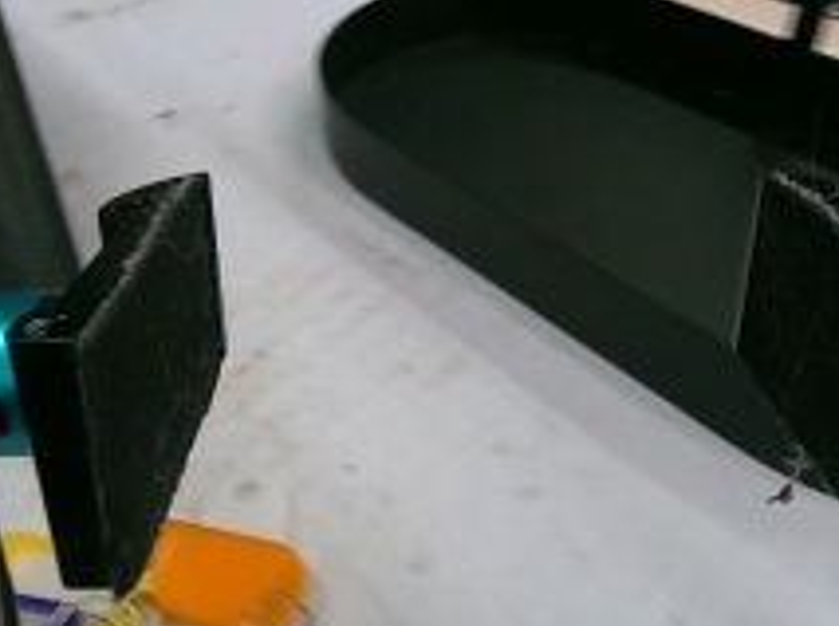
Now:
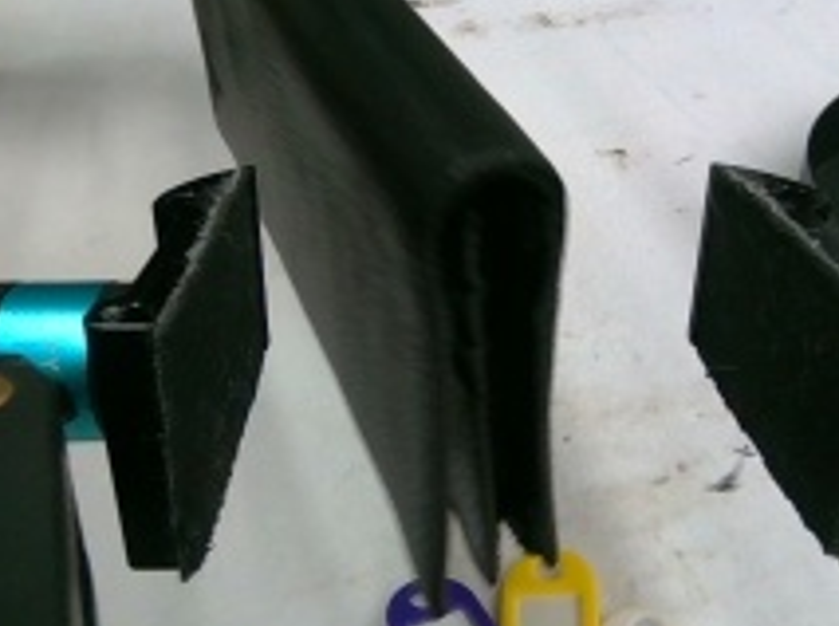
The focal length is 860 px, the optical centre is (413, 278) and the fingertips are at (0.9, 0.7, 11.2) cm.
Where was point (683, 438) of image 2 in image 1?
[256, 331]
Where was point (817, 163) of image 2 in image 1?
[337, 88]
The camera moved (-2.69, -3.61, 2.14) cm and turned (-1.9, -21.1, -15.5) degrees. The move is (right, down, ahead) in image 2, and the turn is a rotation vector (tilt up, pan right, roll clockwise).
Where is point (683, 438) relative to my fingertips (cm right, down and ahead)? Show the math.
Same point in image 1: (256, 331)
Lens distortion: small
Corrected for the turn = (256, 331) rotated by (1.9, 21.1, 15.5) degrees = (568, 302)
Disparity in y = 302 - 438 = -136 px
Pixels from centre = 302 - 278 = 24 px
Depth = (focal length * move down - pixels from centre * move ahead) / disparity = (860 * (-3.61) - 24 * 2.14) / (-136) = (-3104.6 - 51.36) / (-136) = -3155.96 / (-136) = 23.2 cm
Right of the camera = (x - centre x) * depth / focal length = (683 - 413) * 23.2 / 860 = 7.3 cm
Down from the camera = (y - centre y) * depth / focal length = (438 - 278) * 23.2 / 860 = 4.3 cm
Offset = (right, down, depth) - fingertips = (7.3, 4.3, 23.2) - (0.9, 0.7, 11.2) = (6.4, 3.6, 12.0) cm
Between the fingers? no
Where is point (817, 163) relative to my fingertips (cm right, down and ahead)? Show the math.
Same point in image 1: (337, 88)
Lens distortion: small
Corrected for the turn = (337, 88) rotated by (1.9, 21.1, 15.5) degrees = (719, 78)
Disparity in x = 719 - 817 = -98 px
Pixels from centre = 719 - 413 = 306 px
Depth = (focal length * move right - pixels from centre * move ahead) / disparity = (860 * (-2.69) - 306 * 2.14) / (-98) = (-2313.4 - 654.84) / (-98) = -2968.24 / (-98) = 30.3 cm
Right of the camera = (x - centre x) * depth / focal length = (817 - 413) * 30.3 / 860 = 14.2 cm
Down from the camera = (y - centre y) * depth / focal length = (163 - 278) * 30.3 / 860 = -4.1 cm
Offset = (right, down, depth) - fingertips = (14.2, -4.1, 30.3) - (0.9, 0.7, 11.2) = (13.3, -4.8, 19.1) cm
Between the fingers? no
